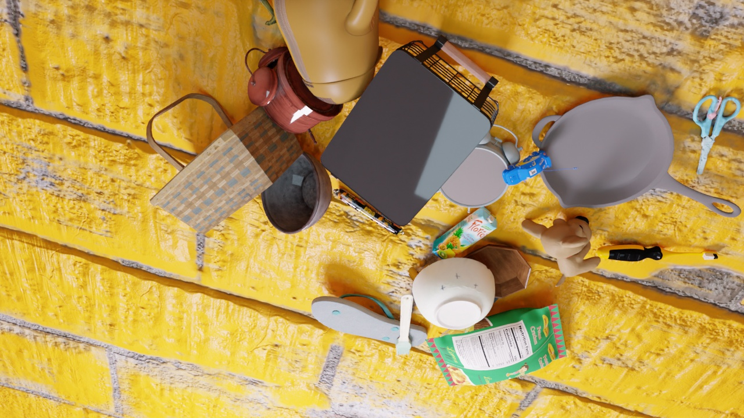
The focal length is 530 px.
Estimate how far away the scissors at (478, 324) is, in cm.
106.1
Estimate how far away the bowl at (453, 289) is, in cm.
97.1
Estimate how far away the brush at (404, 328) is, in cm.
108.5
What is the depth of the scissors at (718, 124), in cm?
79.2
